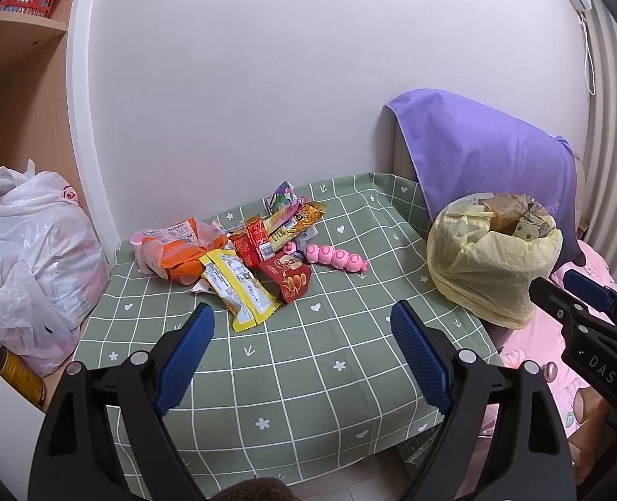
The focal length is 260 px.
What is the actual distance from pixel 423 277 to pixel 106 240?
0.59 m

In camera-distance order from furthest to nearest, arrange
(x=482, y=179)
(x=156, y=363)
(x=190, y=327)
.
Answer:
(x=482, y=179)
(x=190, y=327)
(x=156, y=363)

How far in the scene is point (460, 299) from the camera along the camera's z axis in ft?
1.05

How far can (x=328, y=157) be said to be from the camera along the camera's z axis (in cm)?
48.3

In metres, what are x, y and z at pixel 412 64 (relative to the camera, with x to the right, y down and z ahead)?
(0.227, -0.394, 0.409)

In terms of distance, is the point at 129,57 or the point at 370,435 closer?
the point at 370,435

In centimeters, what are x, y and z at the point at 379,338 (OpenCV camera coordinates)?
(9.1, 11.2, 30.6)

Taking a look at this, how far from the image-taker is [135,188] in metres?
0.40

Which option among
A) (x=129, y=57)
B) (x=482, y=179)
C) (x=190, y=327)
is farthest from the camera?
(x=482, y=179)

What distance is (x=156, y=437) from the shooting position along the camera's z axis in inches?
1.63

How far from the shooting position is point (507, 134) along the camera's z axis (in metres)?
0.44

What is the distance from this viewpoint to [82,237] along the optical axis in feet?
0.90

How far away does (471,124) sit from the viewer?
416 millimetres

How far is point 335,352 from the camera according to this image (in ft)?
0.95

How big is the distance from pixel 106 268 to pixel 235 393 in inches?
12.37

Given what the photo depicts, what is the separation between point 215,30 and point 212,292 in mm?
430

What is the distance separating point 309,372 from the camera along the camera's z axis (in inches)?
10.51

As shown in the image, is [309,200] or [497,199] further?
[309,200]

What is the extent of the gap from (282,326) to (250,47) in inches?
17.60

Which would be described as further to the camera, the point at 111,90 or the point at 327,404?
the point at 111,90

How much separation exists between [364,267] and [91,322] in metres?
0.45

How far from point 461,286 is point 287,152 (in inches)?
14.82

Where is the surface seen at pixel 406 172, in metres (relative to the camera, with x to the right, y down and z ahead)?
(0.202, -0.158, 0.481)
